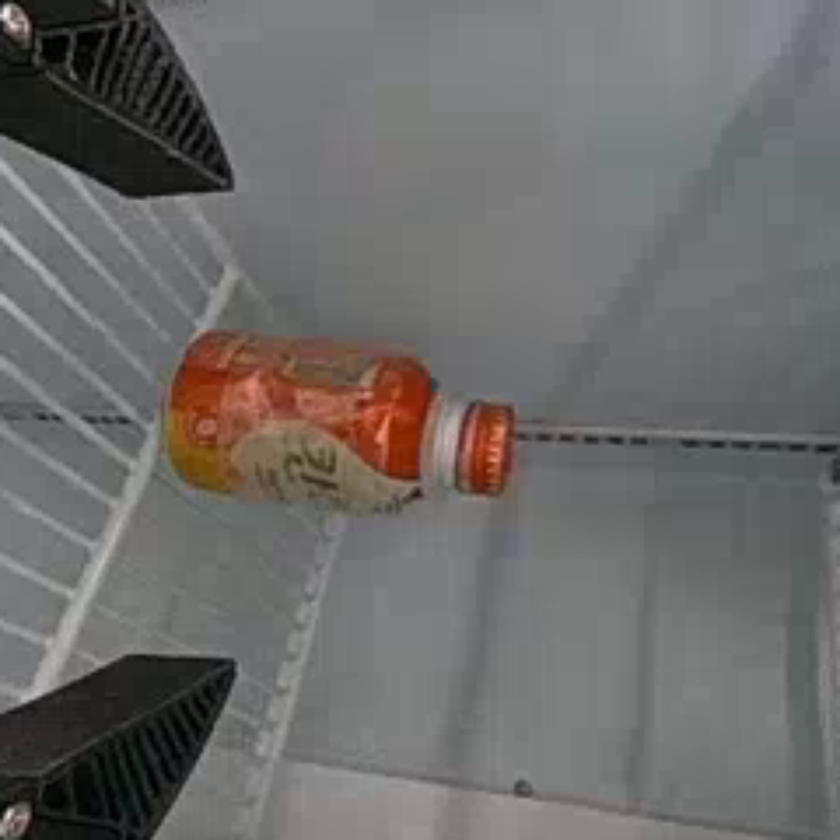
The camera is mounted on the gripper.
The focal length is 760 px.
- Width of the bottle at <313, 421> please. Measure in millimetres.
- 64 mm
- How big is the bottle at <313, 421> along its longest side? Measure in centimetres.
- 12.8 cm
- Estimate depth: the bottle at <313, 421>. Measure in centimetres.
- 27.4 cm
